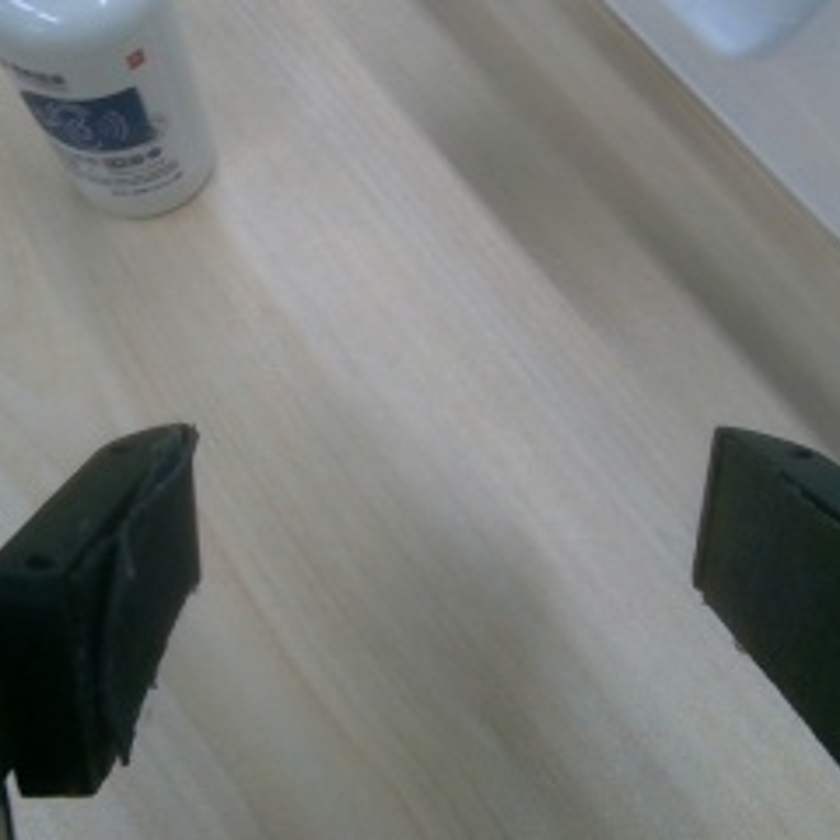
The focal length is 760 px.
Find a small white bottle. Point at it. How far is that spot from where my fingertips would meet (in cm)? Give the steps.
Where the fingertips would meet: pixel (436, 464), depth ~ 11.2 cm
Small white bottle: pixel (92, 54), depth ~ 11.5 cm
Ahead = object depth - fingertip depth = 11.5 - 11.2 = 0.3 cm
Right of the fingertips ~ -5.2 cm
Down from the fingertips ~ -6.2 cm
Straight-line distance = sqrt(ahead**2 + right**2 + down**2) = sqrt(0.3**2 + (-5.2)**2 + (-6.2)**2) = 8.1 cm
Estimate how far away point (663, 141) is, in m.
0.168
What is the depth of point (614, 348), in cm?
15.5
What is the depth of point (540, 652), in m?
0.140
